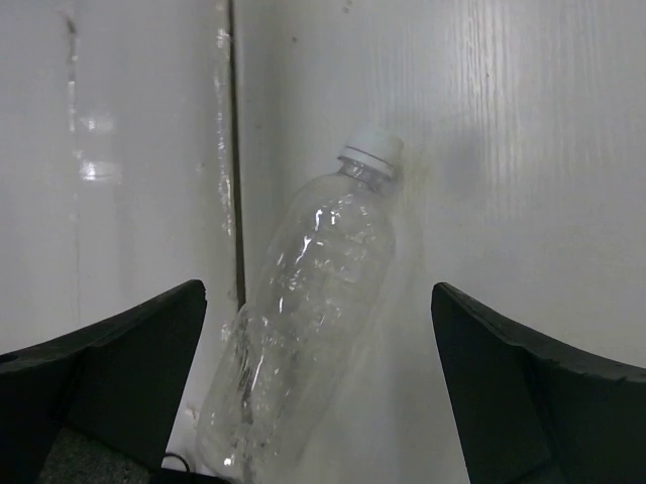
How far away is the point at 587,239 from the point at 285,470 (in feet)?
0.78

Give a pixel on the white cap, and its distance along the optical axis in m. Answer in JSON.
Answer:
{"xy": [373, 148], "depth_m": 0.207}

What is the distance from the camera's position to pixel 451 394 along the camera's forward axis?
12.4 cm

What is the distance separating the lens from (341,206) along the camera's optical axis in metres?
0.23

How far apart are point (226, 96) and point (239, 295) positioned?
0.460ft

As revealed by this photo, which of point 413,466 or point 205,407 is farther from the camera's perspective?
point 205,407

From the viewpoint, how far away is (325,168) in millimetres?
257

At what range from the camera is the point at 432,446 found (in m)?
0.24

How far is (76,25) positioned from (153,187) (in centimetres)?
15.6

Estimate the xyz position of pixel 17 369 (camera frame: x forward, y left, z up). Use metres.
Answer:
(0.067, 0.054, -0.022)

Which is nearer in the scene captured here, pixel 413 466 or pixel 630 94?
pixel 630 94

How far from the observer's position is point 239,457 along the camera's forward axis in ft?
0.89

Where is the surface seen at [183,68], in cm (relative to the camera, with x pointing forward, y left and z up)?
(28.7, 10.9, 12.5)

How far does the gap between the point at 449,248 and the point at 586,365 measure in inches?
6.47

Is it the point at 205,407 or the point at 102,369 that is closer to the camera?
the point at 102,369

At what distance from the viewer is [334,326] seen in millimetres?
252

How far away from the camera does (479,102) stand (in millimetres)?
229

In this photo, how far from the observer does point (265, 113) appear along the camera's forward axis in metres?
0.27
